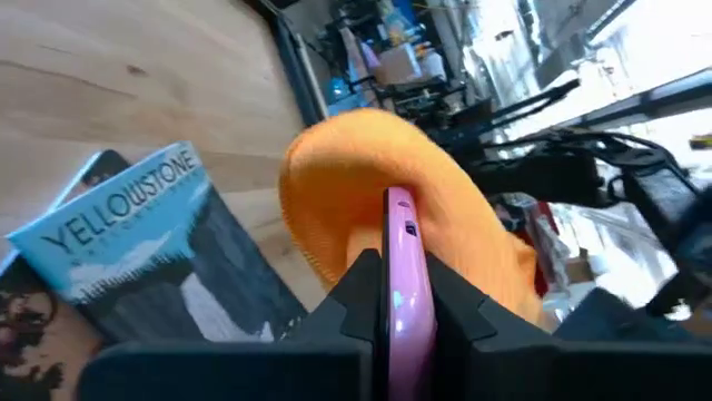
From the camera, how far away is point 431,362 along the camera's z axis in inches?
2.70

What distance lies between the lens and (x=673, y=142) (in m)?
3.15

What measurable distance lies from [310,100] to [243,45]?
19.0 centimetres

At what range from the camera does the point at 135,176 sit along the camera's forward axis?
25.2 cm

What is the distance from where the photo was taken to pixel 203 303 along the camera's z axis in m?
0.27

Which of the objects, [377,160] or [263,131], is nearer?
[377,160]

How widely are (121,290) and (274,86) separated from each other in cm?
46.2

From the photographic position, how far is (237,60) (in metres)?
0.51

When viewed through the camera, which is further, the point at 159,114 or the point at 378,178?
the point at 159,114

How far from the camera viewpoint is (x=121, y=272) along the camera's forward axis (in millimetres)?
220

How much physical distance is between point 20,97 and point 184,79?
0.577 ft

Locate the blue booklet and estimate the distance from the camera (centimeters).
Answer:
(135, 262), 23.1 centimeters

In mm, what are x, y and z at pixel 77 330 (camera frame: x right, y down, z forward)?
(-150, 68, 190)

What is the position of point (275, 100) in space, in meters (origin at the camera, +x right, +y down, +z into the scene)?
(-0.136, -0.168, 0.589)

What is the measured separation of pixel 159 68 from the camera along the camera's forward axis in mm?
341

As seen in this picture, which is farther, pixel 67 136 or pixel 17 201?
pixel 67 136

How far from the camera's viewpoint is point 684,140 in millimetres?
3035

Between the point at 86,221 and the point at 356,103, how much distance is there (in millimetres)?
2097
